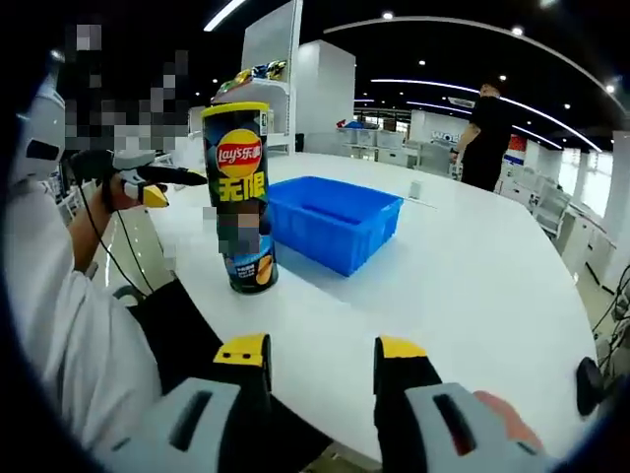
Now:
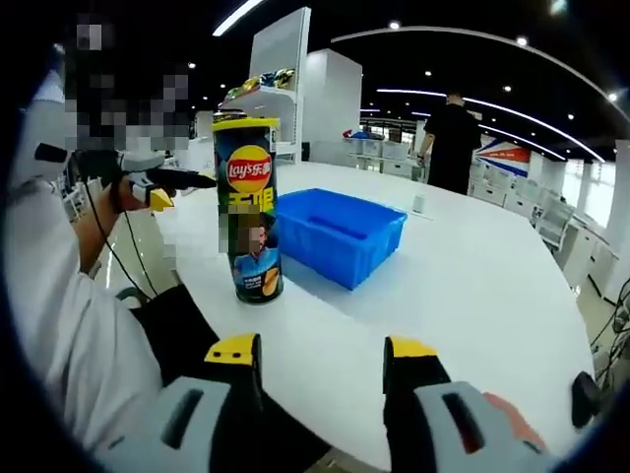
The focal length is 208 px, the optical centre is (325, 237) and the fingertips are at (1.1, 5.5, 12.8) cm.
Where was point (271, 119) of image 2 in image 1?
[261, 103]
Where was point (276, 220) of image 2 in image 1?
[267, 205]
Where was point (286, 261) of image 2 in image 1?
[280, 249]
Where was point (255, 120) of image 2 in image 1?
[245, 104]
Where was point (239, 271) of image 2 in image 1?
[232, 260]
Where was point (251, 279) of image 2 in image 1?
[244, 268]
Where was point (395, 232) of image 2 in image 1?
[391, 217]
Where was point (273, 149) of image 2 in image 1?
[263, 132]
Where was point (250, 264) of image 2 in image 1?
[242, 252]
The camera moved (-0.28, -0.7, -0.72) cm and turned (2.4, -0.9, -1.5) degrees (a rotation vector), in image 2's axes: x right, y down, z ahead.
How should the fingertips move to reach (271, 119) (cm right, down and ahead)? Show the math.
Same point in image 1: (261, 103)
Lens distortion: too large to triangulate
Depth ≈ 16.5 cm
Right of the camera ≈ -5.0 cm
Down from the camera ≈ -10.9 cm
From the fingertips = (right, down, depth) - fingertips = (-5.0, -10.9, 16.5) - (1.1, 5.5, 12.8) = (-6.1, -16.4, 3.7) cm
Between the fingers? no
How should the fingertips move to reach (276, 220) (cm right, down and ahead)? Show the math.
Same point in image 1: (267, 205)
Lens distortion: small
With the camera's turn undone = (267, 205) rotated by (-2.4, 0.9, 1.5) degrees = (272, 213)
Shift in y = 213 - 220 = -7 px, too small to triangulate
Depth ≈ 21.9 cm
Right of the camera = (x - centre x) · depth / focal length = (276 - 325) · 21.9 / 208 = -5.2 cm
Down from the camera = (y - centre y) · depth / focal length = (220 - 237) · 21.9 / 208 = -1.8 cm
From the fingertips = (right, down, depth) - fingertips = (-5.2, -1.8, 21.9) - (1.1, 5.5, 12.8) = (-6.3, -7.3, 9.1) cm
Between the fingers? no
